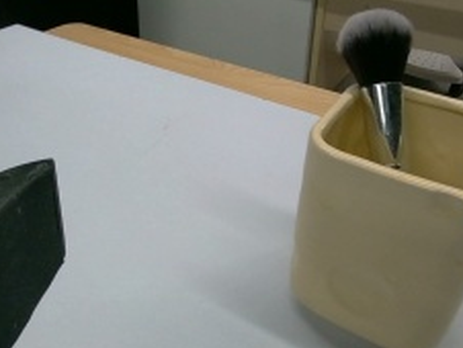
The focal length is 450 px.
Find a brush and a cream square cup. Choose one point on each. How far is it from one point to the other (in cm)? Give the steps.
Brush: at (375, 35), depth ≈ 21.1 cm
Cream square cup: at (382, 273), depth ≈ 19.2 cm
Offset across the image ≈ 10.8 cm
Depth offset = 21.1 - 19.2 = 1.9 cm
Straight-line distance = √(offset across the image² + depth offset²) = √(10.8² + 1.9²) = 11.0 cm
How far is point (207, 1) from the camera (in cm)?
169.0
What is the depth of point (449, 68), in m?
1.774
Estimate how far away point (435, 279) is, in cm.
18.1
